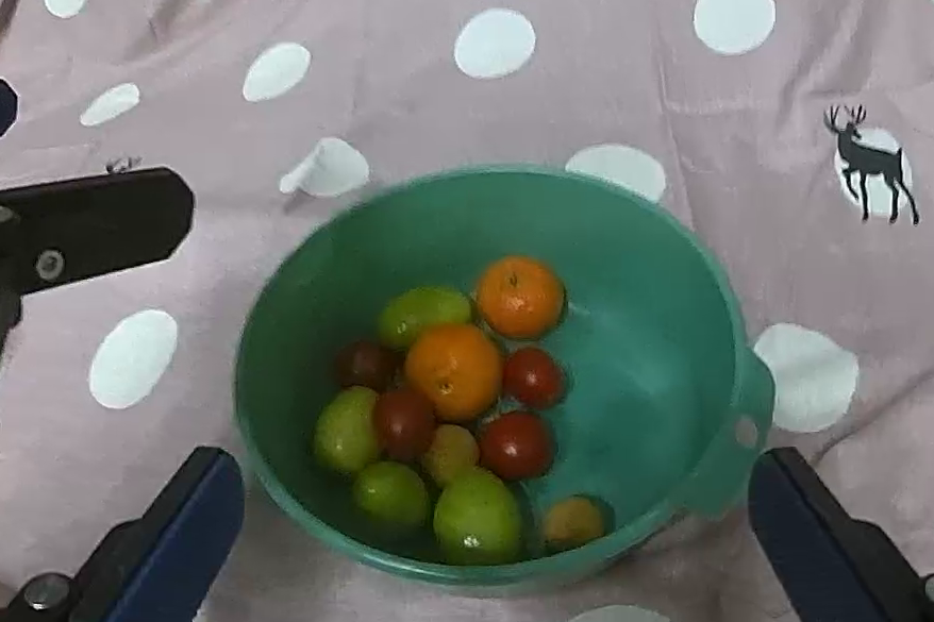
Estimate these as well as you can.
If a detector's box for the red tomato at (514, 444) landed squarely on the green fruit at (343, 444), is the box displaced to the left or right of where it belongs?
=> left
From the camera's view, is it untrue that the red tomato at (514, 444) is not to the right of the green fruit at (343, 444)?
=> yes
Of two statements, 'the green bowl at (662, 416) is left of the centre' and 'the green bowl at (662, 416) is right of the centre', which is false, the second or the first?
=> the first
